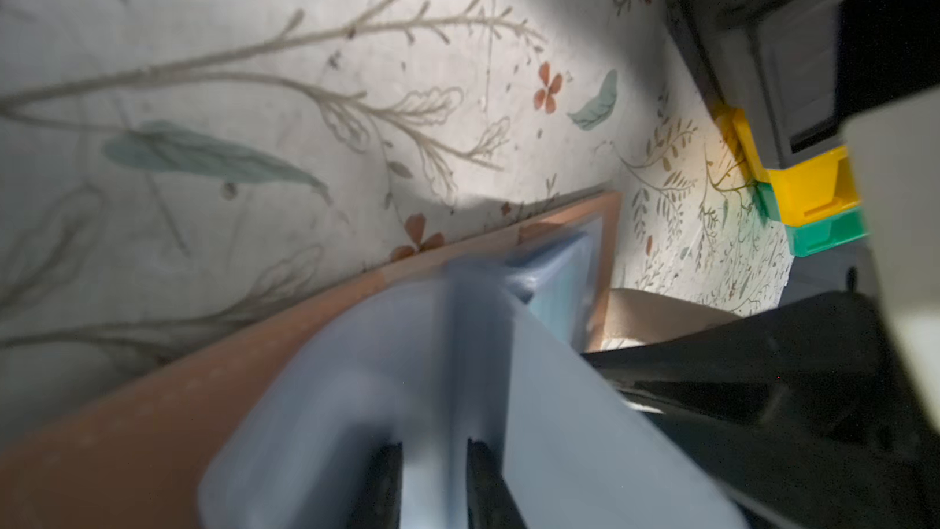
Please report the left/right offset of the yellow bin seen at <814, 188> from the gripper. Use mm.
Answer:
Close to 214 mm to the right.
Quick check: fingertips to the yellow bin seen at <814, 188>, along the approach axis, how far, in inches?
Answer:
The yellow bin seen at <814, 188> is 5.6 in ahead.
